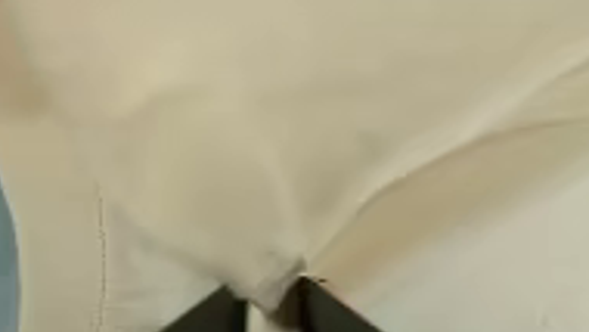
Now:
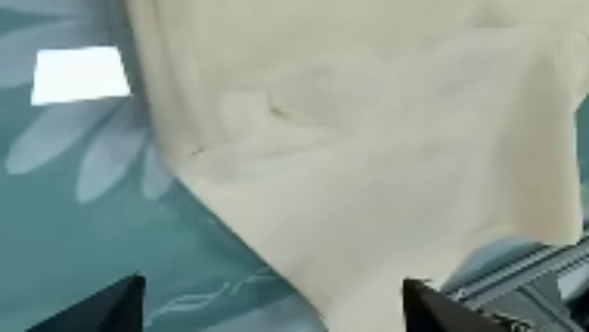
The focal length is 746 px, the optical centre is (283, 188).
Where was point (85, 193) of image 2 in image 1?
out of view
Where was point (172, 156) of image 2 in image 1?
out of view
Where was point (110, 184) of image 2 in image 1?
out of view
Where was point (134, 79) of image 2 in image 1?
out of view
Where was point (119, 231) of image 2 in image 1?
out of view
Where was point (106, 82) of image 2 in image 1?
out of view
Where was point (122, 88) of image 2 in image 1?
out of view
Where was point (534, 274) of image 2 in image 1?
out of view
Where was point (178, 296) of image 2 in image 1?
out of view
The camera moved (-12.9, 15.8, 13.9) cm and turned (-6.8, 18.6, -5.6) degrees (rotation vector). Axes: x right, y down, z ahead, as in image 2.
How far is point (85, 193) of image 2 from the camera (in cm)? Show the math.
Same point in image 1: out of view, so can't triangulate
Depth ≈ 18.8 cm
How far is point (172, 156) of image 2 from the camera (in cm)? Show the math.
Same point in image 1: out of view, so can't triangulate
Depth ≈ 19.9 cm
